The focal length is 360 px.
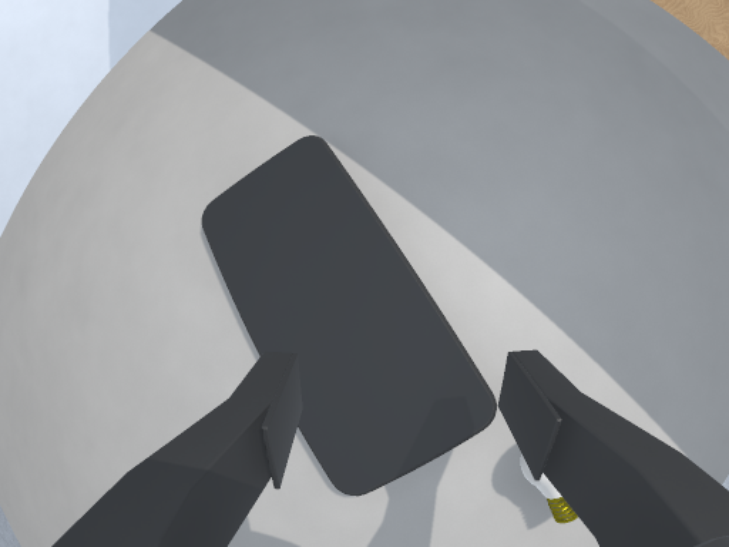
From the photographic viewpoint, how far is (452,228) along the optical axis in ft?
0.50

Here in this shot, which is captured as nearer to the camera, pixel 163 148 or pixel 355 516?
pixel 355 516

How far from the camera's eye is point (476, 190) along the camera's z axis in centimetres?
15.4

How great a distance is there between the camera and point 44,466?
172 millimetres

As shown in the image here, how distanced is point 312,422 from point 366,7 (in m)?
0.25

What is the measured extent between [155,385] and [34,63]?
1.542ft

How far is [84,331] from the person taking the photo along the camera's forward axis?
0.18 meters

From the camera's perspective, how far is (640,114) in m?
0.14

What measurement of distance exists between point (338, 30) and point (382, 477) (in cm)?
24.7

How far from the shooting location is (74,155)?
22.6 centimetres

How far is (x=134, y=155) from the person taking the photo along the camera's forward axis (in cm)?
20.5

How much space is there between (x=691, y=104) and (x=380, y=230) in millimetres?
215

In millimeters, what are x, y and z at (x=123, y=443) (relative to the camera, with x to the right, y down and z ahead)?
(-143, 101, 162)

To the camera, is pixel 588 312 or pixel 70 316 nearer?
pixel 588 312

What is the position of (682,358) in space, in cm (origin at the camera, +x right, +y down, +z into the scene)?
(14.9, 4.0, 11.8)

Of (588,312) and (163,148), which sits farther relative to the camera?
(163,148)

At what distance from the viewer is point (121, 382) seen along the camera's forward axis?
170 millimetres
